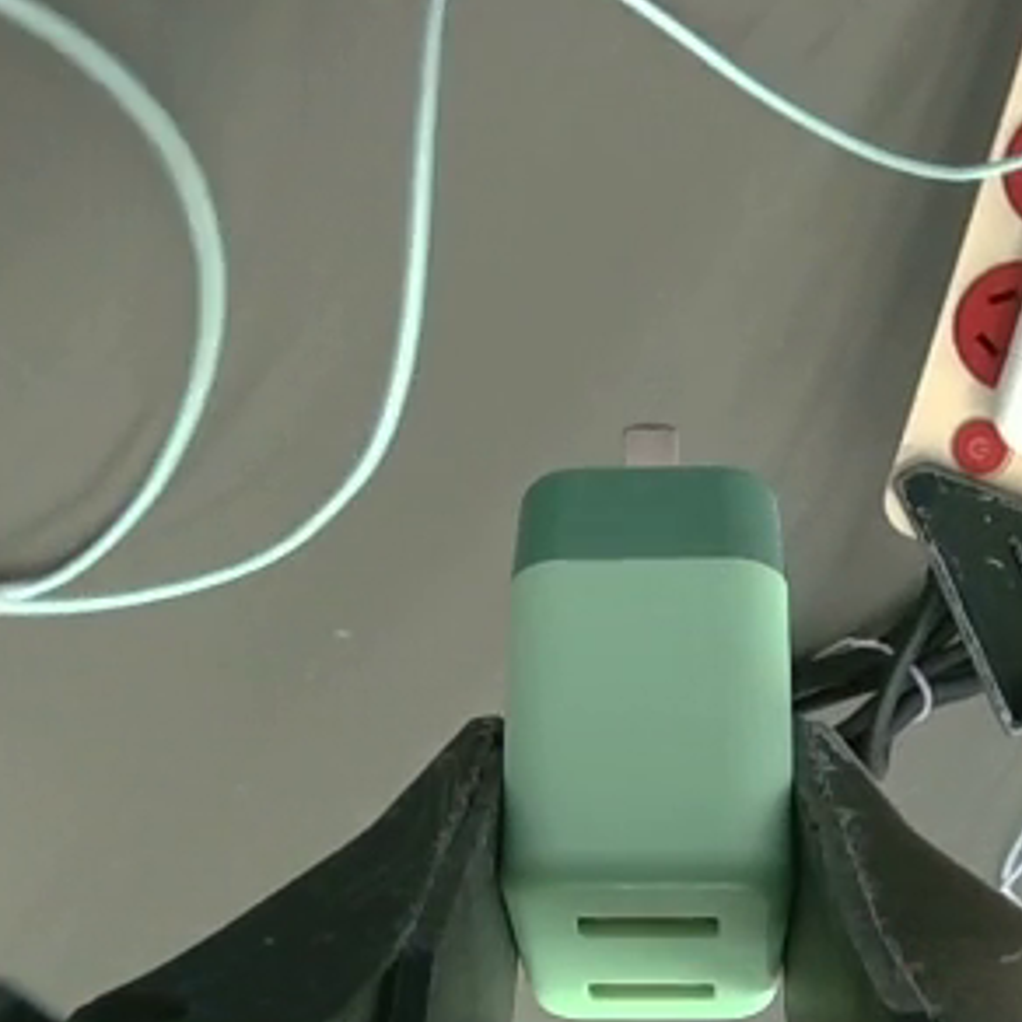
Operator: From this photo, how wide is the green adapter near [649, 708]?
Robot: 2.5 cm
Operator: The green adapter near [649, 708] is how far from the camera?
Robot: 12.2 cm
